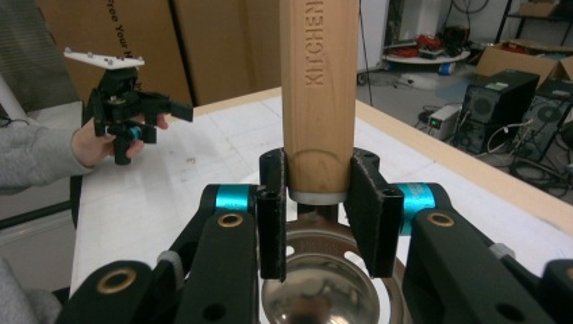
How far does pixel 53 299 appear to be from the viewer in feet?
1.271

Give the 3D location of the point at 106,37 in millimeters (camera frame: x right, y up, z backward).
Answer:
(-1011, 699, -1634)

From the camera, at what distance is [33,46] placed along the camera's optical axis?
7.338 ft

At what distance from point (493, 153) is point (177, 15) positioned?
195.0 cm

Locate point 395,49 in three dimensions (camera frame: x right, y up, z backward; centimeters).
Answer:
(106.6, 110.0, -286.3)

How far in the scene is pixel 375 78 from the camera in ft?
8.944

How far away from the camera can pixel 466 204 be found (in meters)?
0.374

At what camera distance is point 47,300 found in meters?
0.379

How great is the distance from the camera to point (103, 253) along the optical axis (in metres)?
0.347

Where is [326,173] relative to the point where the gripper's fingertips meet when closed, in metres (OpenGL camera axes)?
(0.005, 0.003, 0.014)

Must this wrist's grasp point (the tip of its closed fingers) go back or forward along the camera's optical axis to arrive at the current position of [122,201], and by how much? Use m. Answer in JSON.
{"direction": "forward", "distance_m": 0.311}

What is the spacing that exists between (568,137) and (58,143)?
1.349 meters

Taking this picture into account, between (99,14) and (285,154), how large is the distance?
6.416 ft

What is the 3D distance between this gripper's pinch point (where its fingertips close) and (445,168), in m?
0.397

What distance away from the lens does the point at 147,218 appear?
1.282ft

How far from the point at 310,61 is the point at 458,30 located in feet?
11.469

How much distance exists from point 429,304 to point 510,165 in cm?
182.4

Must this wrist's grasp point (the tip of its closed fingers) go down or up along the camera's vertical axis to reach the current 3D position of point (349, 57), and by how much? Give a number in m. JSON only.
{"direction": "up", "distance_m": 0.039}

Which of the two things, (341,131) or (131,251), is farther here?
(131,251)

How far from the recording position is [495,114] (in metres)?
1.464

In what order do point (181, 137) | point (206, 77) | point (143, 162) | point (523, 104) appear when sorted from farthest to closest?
point (206, 77)
point (523, 104)
point (181, 137)
point (143, 162)

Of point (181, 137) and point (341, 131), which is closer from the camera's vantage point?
point (341, 131)

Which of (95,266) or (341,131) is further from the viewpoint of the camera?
(95,266)

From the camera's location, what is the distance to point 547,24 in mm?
2539

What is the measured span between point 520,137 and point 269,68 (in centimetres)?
154.4

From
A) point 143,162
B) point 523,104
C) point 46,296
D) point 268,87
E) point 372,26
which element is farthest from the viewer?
point 372,26

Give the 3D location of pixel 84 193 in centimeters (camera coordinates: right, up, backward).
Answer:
(-30.9, -4.9, -44.6)
